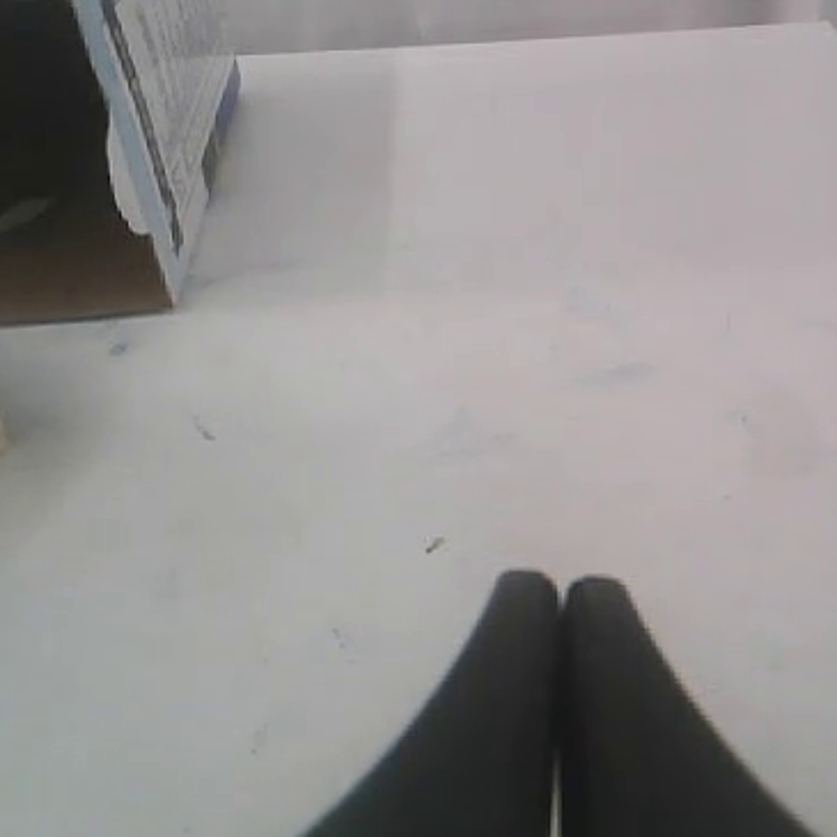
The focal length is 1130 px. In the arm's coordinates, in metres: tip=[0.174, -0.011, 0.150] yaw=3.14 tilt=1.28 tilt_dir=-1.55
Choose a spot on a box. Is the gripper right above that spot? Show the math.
Box: at (3, 85)
Going straight down, the gripper lands: below the image
Gap right in the image ~ -0.232 m
Gap up in the image ~ 0.369 m
Image right, in the arm's axes = (cos(yaw), sin(yaw)) = (cos(3.14), sin(3.14)) = (-1.000, 0.002)
Image up, in the arm's axes = (-sin(yaw), cos(yaw)) = (-0.002, -1.000)
Move = gap right * image right + gap up * image up = -0.232 * (-1.000, 0.002) + 0.369 * (-0.002, -1.000) = (0.231, -0.369) m
Target = tip + move = (0.174, -0.011) + (0.231, -0.369) = (0.405, -0.380) m
Length of the move = sqrt(0.231**2 + (-0.369)**2) = 0.435 m
Lined up (within 0.02 m)? 0.435 >= 0.02, so no
